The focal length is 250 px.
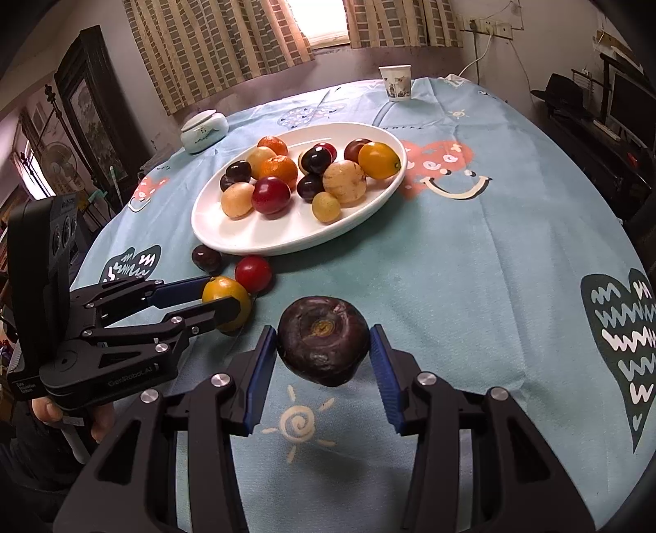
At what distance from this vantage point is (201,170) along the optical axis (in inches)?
17.51

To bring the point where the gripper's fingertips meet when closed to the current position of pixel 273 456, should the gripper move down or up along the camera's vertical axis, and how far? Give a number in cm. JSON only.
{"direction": "down", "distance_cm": 7.8}

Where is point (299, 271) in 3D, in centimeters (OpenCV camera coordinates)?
(-2.2, 0.3, 21.3)

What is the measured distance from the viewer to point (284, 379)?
15.6 cm

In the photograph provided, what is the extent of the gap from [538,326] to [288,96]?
4.381 feet

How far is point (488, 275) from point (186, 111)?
64.71 inches

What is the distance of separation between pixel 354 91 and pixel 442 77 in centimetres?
67.5

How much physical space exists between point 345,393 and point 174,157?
74.2 centimetres

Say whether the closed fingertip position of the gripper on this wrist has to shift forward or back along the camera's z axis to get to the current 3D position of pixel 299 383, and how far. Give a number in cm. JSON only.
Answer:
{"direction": "forward", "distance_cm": 2.3}

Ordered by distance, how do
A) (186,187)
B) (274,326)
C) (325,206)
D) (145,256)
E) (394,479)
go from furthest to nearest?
1. (186,187)
2. (145,256)
3. (325,206)
4. (274,326)
5. (394,479)

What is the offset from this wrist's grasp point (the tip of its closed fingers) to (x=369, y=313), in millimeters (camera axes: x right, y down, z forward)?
(30, -5, 43)

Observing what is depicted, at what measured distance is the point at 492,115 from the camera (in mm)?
298

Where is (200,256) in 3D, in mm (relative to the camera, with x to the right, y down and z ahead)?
(-121, -11, 222)

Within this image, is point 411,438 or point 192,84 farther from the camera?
point 192,84

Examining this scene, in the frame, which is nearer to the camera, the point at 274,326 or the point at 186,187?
the point at 274,326

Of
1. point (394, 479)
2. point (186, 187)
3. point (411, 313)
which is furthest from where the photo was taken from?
point (186, 187)

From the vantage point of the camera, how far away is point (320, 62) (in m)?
0.883

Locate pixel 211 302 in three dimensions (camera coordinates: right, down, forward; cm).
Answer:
(-7.4, 2.2, 15.2)

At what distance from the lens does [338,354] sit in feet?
0.344

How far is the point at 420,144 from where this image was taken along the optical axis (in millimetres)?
297

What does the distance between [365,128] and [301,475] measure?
1.207 feet

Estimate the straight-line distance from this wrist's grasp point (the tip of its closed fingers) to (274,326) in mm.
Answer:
69

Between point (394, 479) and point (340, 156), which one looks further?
point (340, 156)

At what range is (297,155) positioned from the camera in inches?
13.28

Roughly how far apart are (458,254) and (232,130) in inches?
26.31

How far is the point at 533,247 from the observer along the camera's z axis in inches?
6.24

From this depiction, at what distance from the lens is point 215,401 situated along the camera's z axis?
0.065 meters
